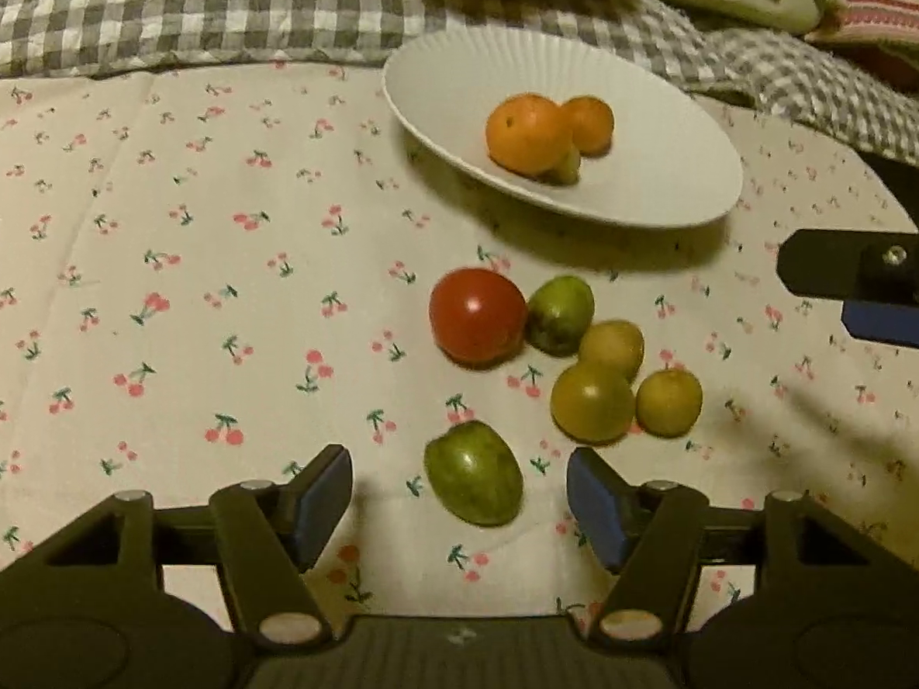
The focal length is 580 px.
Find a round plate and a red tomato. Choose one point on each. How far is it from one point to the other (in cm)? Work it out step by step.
Round plate: pixel (661, 188), depth: about 30.7 cm
Red tomato: pixel (476, 316), depth: about 20.9 cm
Gap in the image plane: about 13.1 cm
Depth gap = 30.7 - 20.9 = 9.8 cm
Total distance = sqrt(gap in the image plane^2 + depth gap^2) = sqrt(13.1^2 + 9.8^2) = 16.4 cm
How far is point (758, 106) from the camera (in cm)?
42.8
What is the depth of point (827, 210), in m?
0.375
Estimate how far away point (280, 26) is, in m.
0.340
